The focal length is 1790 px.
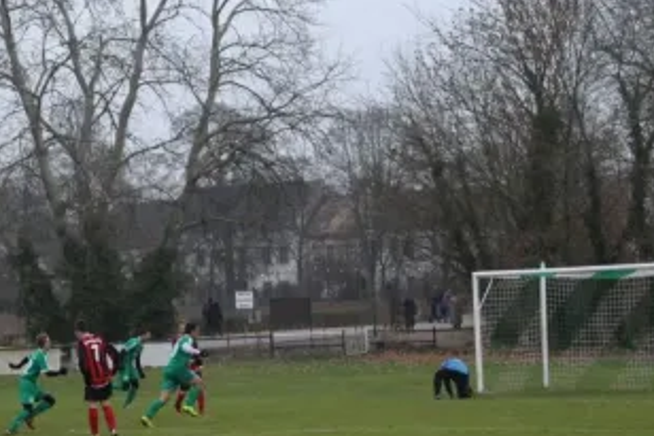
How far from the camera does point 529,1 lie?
62.2m

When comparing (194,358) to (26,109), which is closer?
(194,358)

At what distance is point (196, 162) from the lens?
6847cm

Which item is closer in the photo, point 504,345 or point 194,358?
point 194,358

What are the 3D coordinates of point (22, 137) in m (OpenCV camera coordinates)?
(-11.25, -2.98, 65.81)

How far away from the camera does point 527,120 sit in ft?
206

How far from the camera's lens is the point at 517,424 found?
27673mm

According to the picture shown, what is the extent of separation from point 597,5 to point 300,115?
11709mm

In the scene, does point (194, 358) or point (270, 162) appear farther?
point (270, 162)

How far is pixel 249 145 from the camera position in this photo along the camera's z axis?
220ft

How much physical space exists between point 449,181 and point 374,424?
3632 centimetres

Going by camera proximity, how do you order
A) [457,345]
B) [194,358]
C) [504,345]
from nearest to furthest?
[194,358]
[504,345]
[457,345]

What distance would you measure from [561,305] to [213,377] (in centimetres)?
1354

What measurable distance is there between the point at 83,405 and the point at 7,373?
1926cm

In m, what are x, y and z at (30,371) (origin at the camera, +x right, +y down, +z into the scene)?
(-4.99, 2.57, 29.94)

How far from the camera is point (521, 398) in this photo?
35488 mm

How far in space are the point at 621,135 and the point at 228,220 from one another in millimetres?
14994

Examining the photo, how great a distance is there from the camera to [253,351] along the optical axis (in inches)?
2584

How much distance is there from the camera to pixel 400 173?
69.0 metres

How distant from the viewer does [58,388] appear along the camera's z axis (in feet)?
165

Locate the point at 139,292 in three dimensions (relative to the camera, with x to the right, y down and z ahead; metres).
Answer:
(-7.39, 2.92, 70.11)

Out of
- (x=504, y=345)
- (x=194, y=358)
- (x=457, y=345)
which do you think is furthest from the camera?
(x=457, y=345)

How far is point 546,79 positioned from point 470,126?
3517 mm
